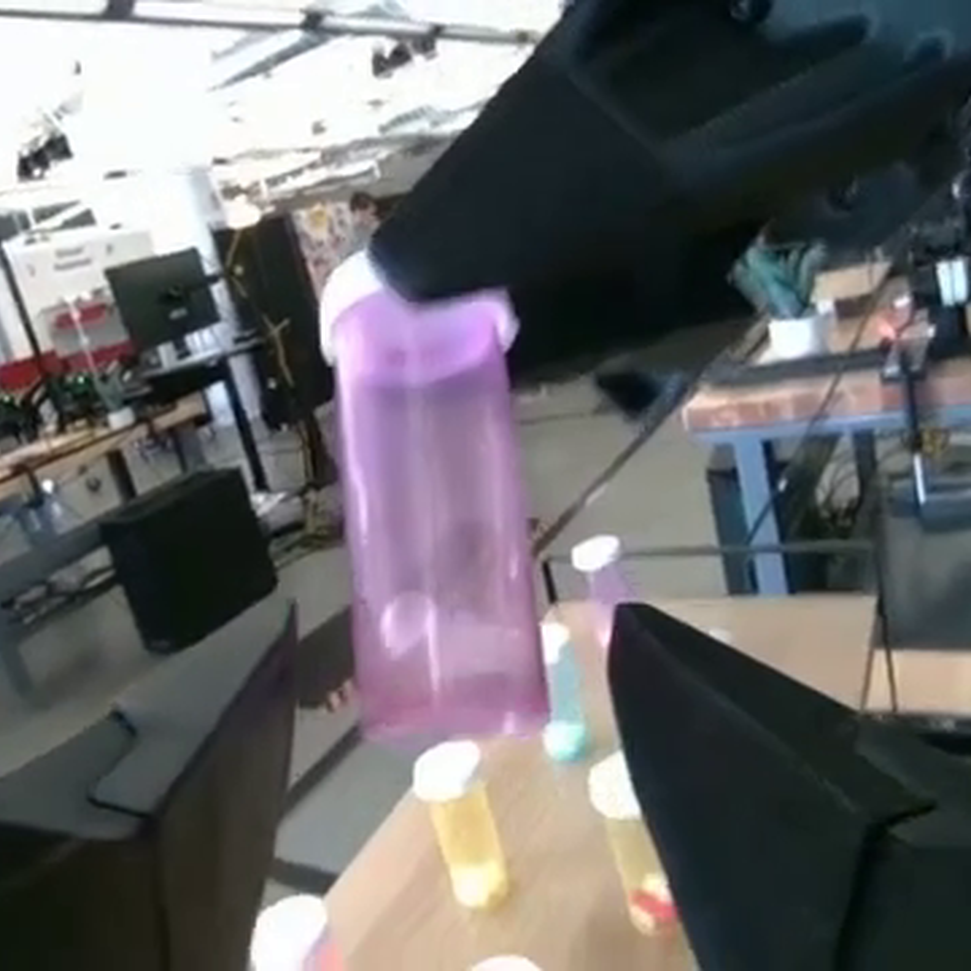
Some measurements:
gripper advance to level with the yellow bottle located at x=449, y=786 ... 7.3 inches
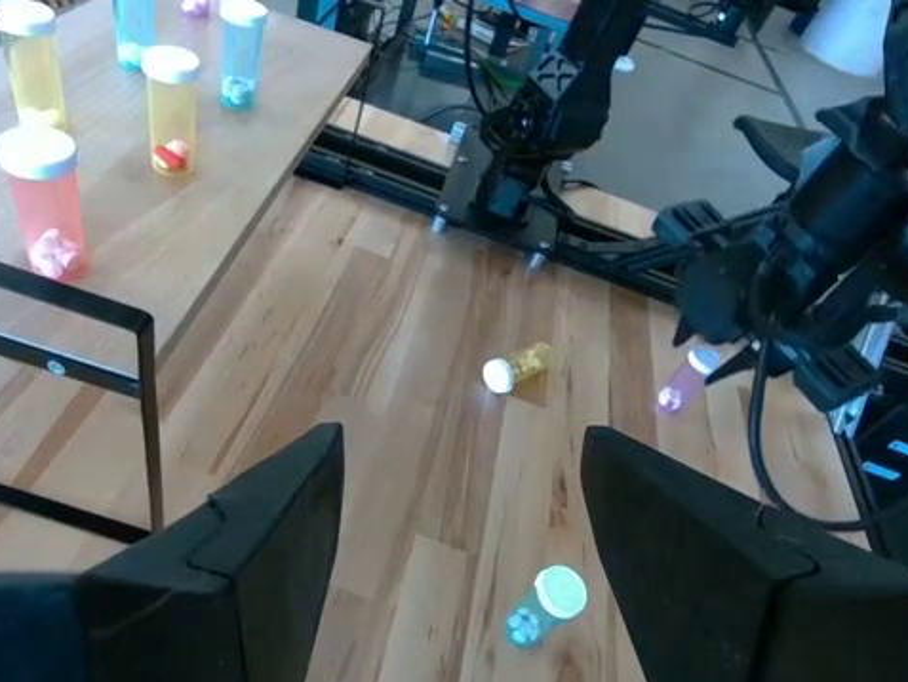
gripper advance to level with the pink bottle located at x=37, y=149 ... 5.7 inches
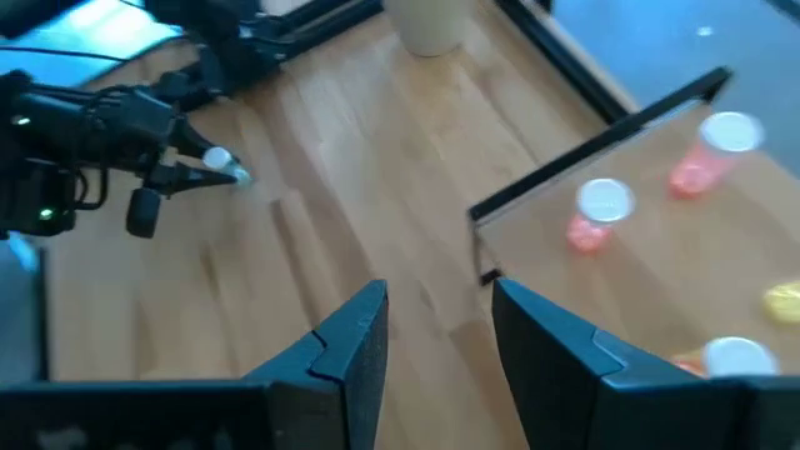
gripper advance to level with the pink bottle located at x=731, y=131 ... 5.1 inches
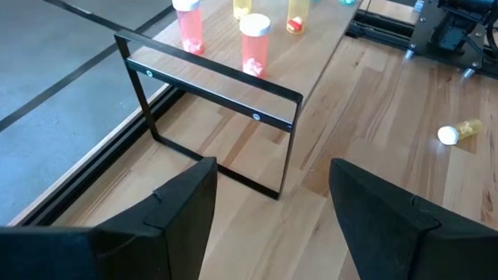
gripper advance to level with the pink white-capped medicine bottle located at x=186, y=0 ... 8.0 inches
